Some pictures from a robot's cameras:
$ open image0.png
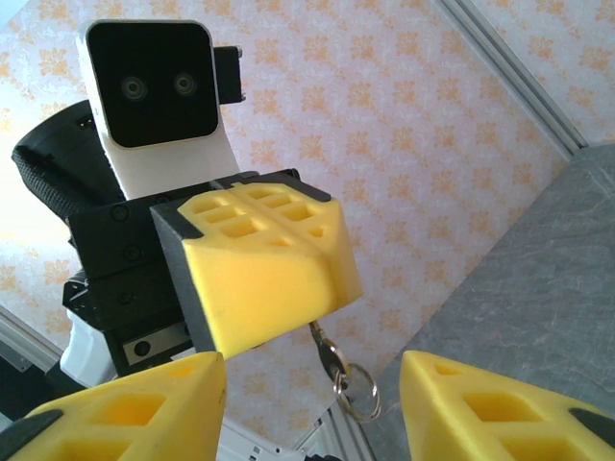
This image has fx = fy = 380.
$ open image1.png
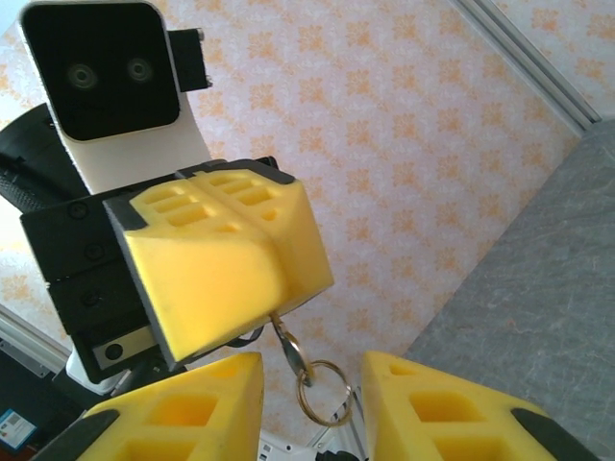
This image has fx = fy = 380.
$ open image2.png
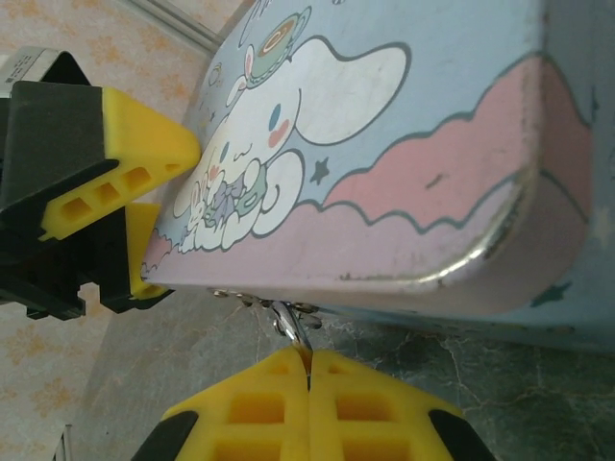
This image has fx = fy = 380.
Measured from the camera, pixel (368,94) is 0.066 m away.
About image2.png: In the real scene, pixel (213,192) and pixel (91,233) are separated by 0.122 m, point to point.
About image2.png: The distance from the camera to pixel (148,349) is 0.374 m.
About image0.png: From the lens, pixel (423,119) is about 0.767 m away.
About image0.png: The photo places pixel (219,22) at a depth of 0.695 m.
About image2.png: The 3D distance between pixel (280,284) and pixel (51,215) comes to 0.099 m.
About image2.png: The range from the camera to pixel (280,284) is 0.070 m.
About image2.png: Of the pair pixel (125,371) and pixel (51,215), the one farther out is pixel (125,371).
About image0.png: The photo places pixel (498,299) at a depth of 0.634 m.
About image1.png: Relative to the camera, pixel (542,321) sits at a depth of 0.518 m.
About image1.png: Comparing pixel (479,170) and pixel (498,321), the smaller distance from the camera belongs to pixel (498,321).
